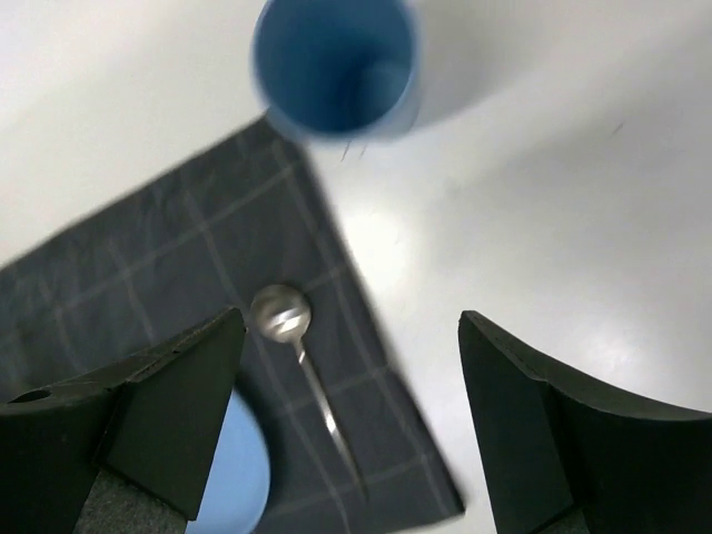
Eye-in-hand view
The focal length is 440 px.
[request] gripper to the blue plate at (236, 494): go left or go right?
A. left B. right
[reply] A
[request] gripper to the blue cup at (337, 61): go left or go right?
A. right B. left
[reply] B
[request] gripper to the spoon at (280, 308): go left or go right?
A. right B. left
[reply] B
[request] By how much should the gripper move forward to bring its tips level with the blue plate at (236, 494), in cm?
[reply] 1.7 centimeters
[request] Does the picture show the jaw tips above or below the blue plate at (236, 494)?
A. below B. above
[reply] B
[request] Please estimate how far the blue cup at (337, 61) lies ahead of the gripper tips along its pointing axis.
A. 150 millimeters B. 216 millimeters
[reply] B
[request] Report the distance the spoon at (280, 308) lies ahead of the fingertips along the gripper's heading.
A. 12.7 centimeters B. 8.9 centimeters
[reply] A
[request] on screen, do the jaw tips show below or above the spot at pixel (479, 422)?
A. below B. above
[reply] B
